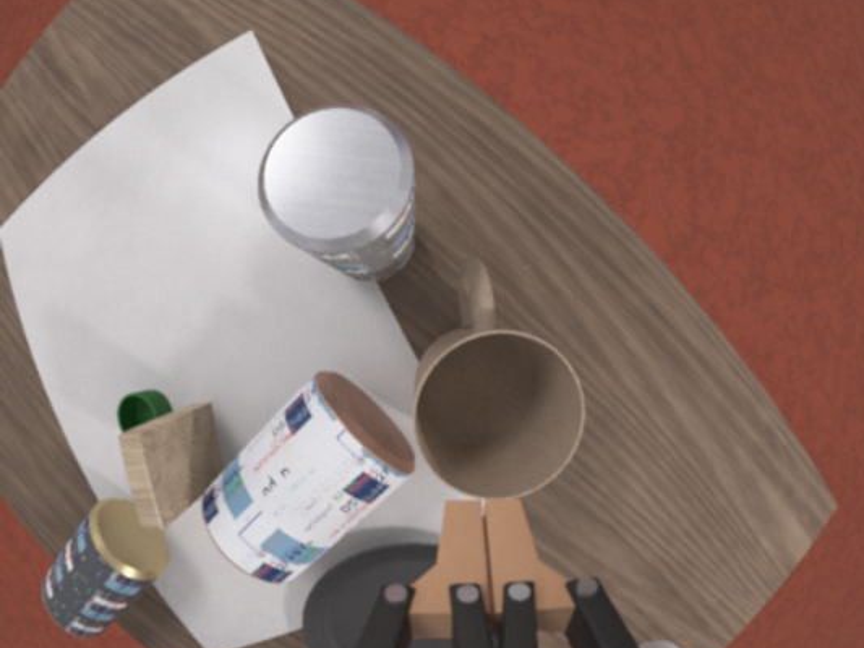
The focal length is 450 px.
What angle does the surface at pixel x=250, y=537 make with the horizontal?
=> Approx. 4°
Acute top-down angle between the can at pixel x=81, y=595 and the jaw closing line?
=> Approx. 42°
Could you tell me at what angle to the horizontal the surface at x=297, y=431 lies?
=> Approx. 38°
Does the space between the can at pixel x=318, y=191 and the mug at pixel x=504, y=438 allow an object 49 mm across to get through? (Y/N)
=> N
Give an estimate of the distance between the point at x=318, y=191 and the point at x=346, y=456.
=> Approx. 120 mm
